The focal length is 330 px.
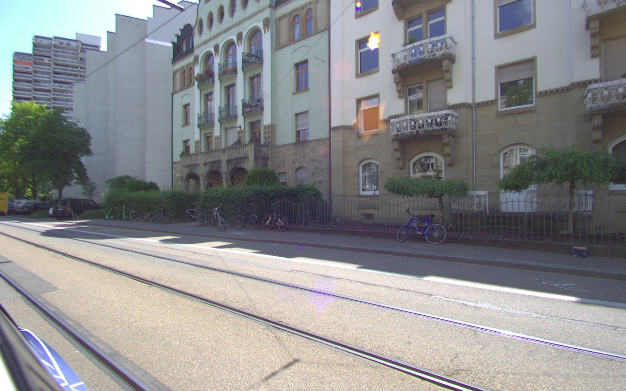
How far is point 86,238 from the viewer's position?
13449mm

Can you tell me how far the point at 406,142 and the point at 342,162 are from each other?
427cm

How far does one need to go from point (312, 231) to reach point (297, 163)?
9357 millimetres

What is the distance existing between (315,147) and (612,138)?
14246 millimetres

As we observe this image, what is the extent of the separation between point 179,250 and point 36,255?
12.2 feet

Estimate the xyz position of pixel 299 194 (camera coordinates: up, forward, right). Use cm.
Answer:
(5, 1774, -74)

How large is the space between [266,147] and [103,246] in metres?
13.8

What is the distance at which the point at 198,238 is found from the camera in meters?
13.6

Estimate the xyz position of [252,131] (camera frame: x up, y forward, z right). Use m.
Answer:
(4.79, 25.16, -4.65)

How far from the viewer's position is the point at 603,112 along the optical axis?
38.5ft

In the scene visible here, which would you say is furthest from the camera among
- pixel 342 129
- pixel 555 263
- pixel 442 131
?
pixel 342 129

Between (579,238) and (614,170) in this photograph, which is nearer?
(614,170)

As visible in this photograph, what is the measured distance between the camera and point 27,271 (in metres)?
6.85

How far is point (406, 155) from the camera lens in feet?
56.2

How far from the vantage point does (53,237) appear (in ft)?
45.2

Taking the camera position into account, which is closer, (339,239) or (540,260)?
(540,260)

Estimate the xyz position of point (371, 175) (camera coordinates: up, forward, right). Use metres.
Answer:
(1.16, 19.67, 3.49)

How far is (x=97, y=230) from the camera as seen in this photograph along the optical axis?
730 inches

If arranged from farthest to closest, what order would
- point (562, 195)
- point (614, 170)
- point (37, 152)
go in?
point (37, 152) → point (562, 195) → point (614, 170)

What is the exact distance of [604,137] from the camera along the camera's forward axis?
1225cm

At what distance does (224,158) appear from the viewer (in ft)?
79.3

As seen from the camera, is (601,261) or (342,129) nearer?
(601,261)

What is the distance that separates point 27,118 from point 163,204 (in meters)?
38.5
